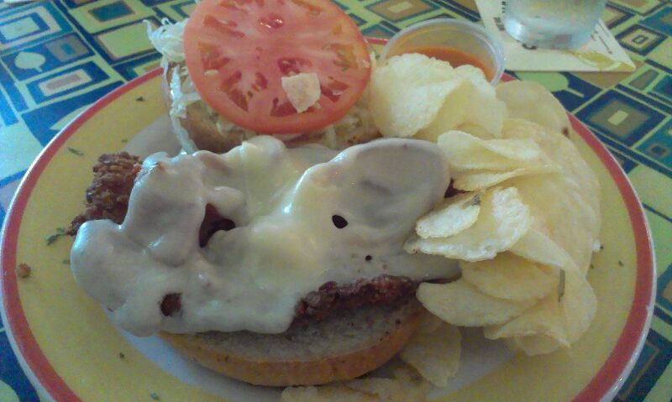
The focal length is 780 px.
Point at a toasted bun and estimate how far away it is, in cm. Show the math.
Pixel: (306, 347)
Edges: (175, 347), (414, 330)
Apparent size = √((414 − 175)² + (347 − 330)²) = 240 px
Real size ≈ 10.0 cm
Depth = focal length × real size / apparent size = 780 × 10.0 / 240 = 32.5 cm
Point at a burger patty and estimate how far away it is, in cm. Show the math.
Pixel: (307, 308)
Edges: (87, 190), (405, 298)
Apparent size = √((405 − 87)² + (298 − 190)²) = 336 px
Real size ≈ 13.7 cm
Depth = focal length × real size / apparent size = 780 × 13.7 / 336 = 31.8 cm
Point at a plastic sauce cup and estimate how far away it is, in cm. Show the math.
Pixel: (451, 45)
Edges: (394, 35), (503, 54)
Apparent size = √((503 − 394)² + (54 − 35)²) = 111 px
Real size ≈ 6.8 cm
Depth = focal length × real size / apparent size = 780 × 6.8 / 111 = 47.8 cm
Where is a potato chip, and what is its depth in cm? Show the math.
Pixel: (430, 97)
Edges: (370, 92), (504, 106)
Apparent size = √((504 − 370)² + (106 − 92)²) = 135 px
Real size ≈ 6.5 cm
Depth = focal length × real size / apparent size = 780 × 6.5 / 135 = 37.6 cm
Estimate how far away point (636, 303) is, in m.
0.353
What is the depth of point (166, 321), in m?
0.309
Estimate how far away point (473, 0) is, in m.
0.627
